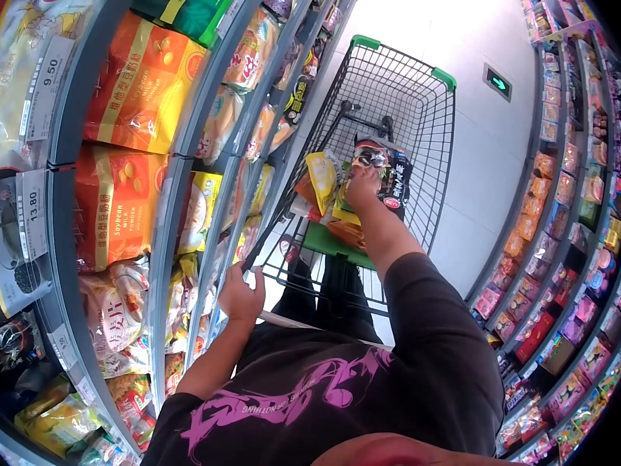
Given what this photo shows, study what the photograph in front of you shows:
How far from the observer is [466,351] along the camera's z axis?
7.24 inches

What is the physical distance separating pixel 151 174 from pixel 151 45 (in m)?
0.212

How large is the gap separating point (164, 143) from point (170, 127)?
0.028 metres

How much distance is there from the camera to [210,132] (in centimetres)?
57.6

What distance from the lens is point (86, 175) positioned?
22.0 centimetres

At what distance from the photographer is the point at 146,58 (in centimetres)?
21.0

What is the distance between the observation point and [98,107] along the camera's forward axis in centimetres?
19.9

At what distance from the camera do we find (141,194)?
305 mm

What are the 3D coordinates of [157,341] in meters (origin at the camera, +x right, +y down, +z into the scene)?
(-0.432, 0.326, 0.543)

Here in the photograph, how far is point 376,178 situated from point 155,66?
73.1 centimetres

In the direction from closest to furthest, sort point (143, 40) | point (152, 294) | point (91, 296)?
point (143, 40)
point (91, 296)
point (152, 294)

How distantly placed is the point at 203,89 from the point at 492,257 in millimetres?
1912

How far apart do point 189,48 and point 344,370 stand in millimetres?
527

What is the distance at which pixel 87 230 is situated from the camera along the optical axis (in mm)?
237

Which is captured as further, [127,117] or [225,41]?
[225,41]

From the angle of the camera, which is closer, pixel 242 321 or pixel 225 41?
pixel 225 41

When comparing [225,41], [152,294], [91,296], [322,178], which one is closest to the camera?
[91,296]

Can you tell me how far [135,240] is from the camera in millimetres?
327

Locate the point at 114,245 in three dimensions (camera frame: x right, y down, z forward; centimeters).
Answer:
(-31.2, 2.5, 29.1)

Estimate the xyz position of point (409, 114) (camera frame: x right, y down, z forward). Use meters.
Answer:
(0.412, -0.466, 0.824)

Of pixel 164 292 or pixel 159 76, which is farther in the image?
pixel 164 292

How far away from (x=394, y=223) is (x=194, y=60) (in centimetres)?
47.0

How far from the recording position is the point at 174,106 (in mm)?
300
